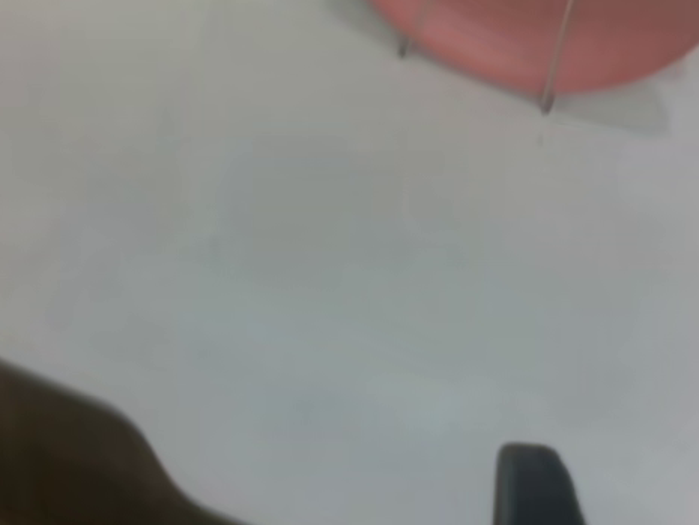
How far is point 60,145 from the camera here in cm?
47.5

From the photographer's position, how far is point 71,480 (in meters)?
1.174

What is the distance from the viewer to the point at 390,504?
0.409 m

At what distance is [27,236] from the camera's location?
452 millimetres

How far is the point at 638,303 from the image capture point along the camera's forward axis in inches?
18.08

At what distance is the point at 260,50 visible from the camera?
508mm

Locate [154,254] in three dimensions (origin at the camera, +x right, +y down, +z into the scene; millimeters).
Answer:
(-97, -4, 453)

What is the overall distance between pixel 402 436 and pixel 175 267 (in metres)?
0.139

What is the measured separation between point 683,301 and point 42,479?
94.3cm

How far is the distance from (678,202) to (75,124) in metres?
0.318

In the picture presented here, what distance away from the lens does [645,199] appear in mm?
485

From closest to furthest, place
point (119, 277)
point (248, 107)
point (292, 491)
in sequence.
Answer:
point (292, 491) < point (119, 277) < point (248, 107)

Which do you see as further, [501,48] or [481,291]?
[501,48]

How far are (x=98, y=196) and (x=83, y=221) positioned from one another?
1.6cm

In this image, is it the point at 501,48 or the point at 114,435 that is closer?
the point at 114,435

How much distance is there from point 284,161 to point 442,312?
0.377 feet

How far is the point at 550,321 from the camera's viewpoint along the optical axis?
0.452 metres

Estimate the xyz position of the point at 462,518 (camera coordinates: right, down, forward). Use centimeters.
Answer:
(5.0, 11.5, 40.9)

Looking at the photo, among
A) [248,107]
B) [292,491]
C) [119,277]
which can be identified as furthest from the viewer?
[248,107]

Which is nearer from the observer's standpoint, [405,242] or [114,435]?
[114,435]

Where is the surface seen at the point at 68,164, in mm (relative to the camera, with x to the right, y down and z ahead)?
(-144, -50, 470)

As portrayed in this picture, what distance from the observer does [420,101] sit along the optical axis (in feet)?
1.644

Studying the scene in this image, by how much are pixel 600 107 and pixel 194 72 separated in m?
0.222
